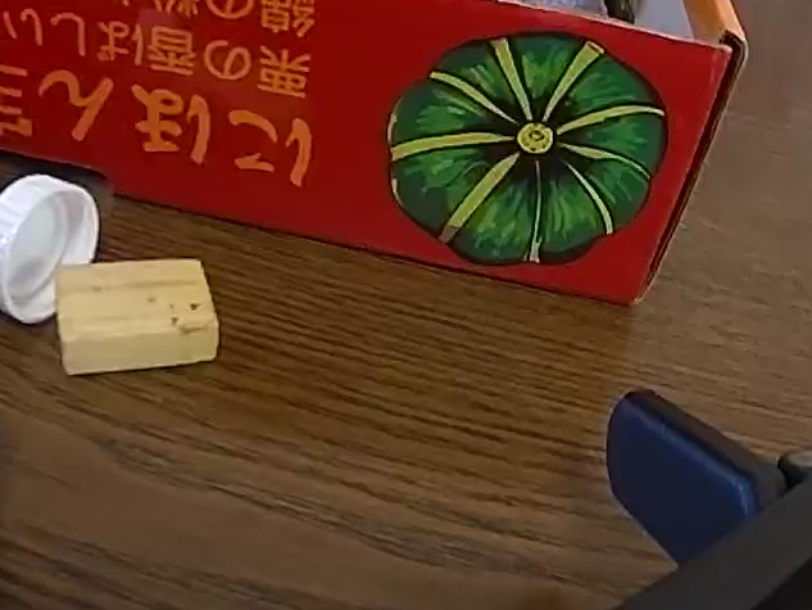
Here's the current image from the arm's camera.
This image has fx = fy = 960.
Moving the tan wooden block near column 139, row 313 over to the red box near column 452, row 129 requires a horizontal shift in the frame to the right.
The red box near column 452, row 129 sits, compared with the white cap near column 39, row 227, to the right in the photo.
Vertical direction in the photo, the red box near column 452, row 129 to the tan wooden block near column 139, row 313: down.
The red box near column 452, row 129 is the target; the vertical direction the white cap near column 39, row 227 needs to travel in the image is up.
